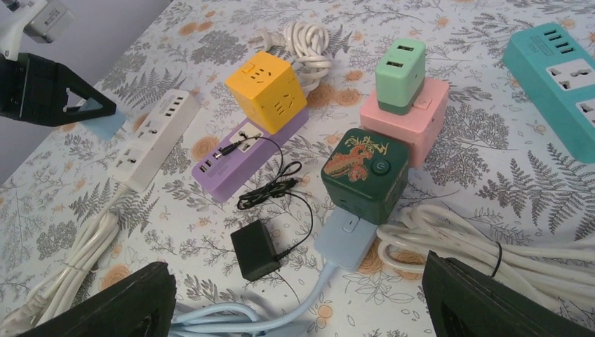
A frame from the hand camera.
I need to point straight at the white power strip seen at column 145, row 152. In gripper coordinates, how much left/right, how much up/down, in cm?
The alignment correction needed for the white power strip seen at column 145, row 152 in gripper coordinates is 21.6 centimetres left and 7.9 centimetres down.
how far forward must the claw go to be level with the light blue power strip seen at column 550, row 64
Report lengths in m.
The remaining forward travel before the fingers are even with the light blue power strip seen at column 550, row 64 is 0.253 metres.
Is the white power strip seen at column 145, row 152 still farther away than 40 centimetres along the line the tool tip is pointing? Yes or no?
No
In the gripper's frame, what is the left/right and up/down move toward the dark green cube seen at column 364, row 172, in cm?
The sideways and vertical offset from the gripper's axis to the dark green cube seen at column 364, row 172 is 4.5 centimetres right and 3.0 centimetres down.
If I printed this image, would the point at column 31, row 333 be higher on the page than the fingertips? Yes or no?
No.
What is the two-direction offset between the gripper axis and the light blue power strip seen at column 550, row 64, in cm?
To line the gripper up with the light blue power strip seen at column 550, row 64 in its own frame, it should move 24.5 centimetres right and 3.9 centimetres up.
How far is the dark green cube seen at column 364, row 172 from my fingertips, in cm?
Measured at the fingertips, my distance to the dark green cube seen at column 364, row 172 is 15.2 centimetres.
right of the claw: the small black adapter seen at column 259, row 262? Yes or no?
No
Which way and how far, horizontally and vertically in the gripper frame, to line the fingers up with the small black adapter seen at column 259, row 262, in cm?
To line the gripper up with the small black adapter seen at column 259, row 262 in its own frame, it should move 4.4 centimetres left and 13.0 centimetres down.
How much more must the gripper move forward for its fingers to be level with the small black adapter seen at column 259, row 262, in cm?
The axial distance from the jaws to the small black adapter seen at column 259, row 262 is 14.9 centimetres.
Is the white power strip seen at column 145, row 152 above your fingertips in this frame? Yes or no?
Yes.
